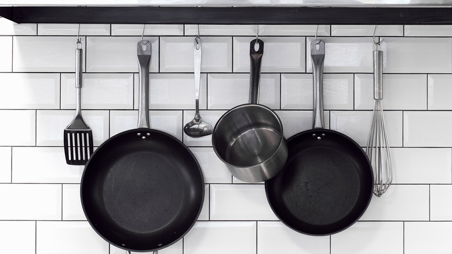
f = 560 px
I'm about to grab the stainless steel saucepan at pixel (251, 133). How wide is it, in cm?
16.1 cm.
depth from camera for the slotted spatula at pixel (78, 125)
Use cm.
132.3 cm.
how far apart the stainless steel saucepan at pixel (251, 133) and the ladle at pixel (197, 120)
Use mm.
133 mm.
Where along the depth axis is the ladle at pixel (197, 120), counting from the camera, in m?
1.323 m.
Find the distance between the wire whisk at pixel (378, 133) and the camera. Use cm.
132.8 cm.
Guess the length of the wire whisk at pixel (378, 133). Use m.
0.372 m.
